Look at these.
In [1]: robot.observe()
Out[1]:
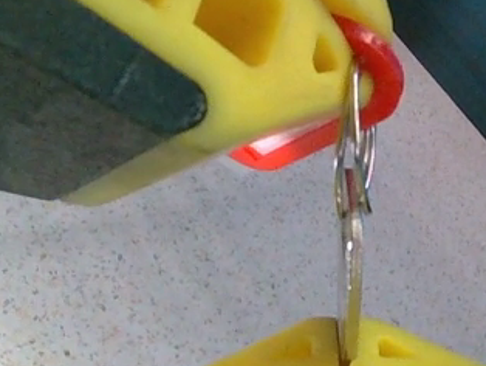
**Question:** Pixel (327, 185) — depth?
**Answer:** 57.5 cm

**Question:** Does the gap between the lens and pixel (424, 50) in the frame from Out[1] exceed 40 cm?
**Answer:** yes

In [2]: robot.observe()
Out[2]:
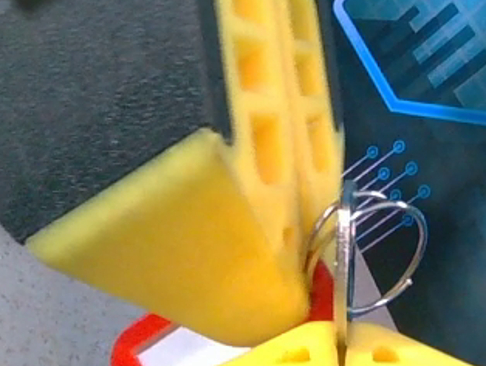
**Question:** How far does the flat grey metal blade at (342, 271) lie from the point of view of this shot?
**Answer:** 8.7 cm

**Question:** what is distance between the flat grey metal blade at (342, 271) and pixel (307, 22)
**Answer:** 4.9 cm

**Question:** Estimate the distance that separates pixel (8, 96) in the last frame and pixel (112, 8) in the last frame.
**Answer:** 2.1 cm

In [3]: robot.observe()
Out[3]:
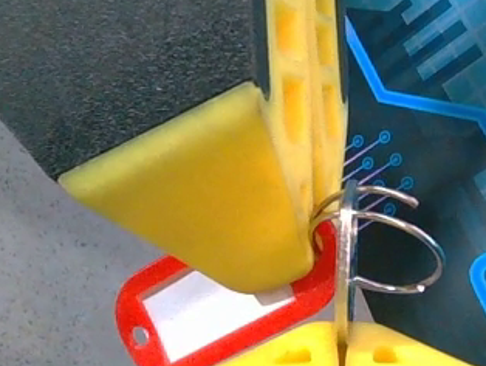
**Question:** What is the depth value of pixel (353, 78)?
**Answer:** 86.2 cm

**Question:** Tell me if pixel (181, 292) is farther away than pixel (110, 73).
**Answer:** yes

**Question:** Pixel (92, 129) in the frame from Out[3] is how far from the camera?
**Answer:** 9.0 cm

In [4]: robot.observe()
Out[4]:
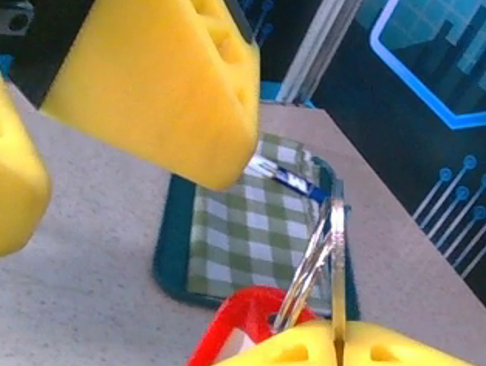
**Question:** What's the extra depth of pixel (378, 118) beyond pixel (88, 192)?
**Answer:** 25.8 cm

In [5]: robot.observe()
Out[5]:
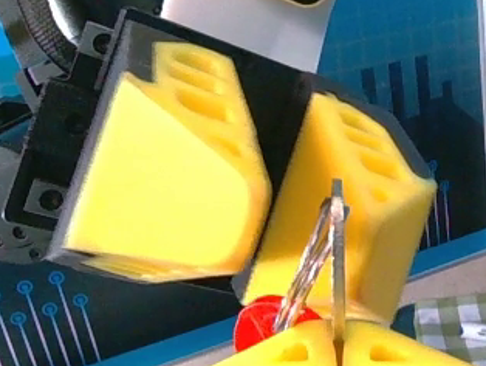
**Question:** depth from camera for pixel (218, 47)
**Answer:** 16.8 cm

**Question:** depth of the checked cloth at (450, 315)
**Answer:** 74.4 cm

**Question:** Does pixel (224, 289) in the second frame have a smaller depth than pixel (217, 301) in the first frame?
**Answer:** yes

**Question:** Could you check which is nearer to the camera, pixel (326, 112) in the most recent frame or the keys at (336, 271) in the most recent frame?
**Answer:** the keys at (336, 271) in the most recent frame

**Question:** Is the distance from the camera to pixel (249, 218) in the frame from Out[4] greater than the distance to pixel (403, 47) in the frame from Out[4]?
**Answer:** no

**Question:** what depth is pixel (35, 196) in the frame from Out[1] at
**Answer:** 7.8 cm

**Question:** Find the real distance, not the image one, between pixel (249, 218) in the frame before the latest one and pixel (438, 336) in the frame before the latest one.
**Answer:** 25.3 cm

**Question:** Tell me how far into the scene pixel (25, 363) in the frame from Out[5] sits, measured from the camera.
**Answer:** 83.3 cm

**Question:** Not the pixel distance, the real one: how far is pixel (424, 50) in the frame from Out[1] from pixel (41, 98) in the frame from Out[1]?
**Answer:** 72.2 cm

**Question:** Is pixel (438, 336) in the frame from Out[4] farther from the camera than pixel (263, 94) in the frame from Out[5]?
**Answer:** yes

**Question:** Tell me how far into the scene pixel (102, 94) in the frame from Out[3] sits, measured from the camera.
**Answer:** 8.8 cm

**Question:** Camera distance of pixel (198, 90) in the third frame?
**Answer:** 8.3 cm

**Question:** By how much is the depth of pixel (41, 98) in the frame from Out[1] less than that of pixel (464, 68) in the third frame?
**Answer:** 70.1 cm

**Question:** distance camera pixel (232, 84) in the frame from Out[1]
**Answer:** 5.1 cm

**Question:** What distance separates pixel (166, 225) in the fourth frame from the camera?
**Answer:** 64.0 cm

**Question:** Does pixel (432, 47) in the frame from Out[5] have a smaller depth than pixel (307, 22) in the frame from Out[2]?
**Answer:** no

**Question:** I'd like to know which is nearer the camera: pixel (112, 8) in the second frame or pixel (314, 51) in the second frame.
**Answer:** pixel (112, 8) in the second frame

